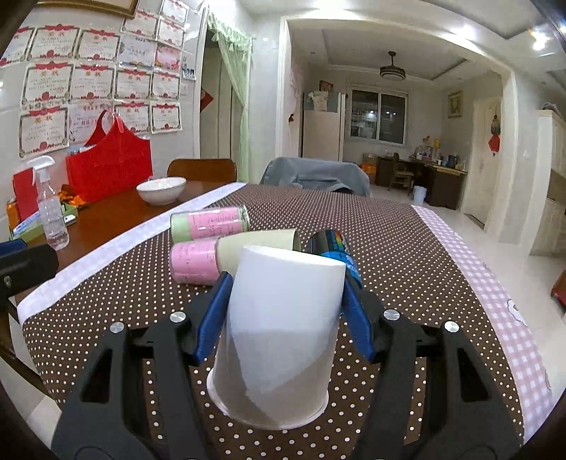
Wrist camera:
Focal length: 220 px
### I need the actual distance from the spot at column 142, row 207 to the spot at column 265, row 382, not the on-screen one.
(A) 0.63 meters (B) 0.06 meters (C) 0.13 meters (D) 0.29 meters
(A)

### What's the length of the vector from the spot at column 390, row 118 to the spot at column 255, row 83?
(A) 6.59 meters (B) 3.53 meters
(B)

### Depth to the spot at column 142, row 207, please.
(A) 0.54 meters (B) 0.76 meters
(A)

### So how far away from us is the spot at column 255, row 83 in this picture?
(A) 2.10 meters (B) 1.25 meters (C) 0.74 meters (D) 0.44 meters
(A)

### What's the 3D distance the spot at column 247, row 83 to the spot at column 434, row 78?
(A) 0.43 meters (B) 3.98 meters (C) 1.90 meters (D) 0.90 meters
(B)

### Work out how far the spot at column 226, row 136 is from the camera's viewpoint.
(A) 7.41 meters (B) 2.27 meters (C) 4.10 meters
(B)

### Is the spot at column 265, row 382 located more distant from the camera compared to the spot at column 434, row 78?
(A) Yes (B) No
(B)

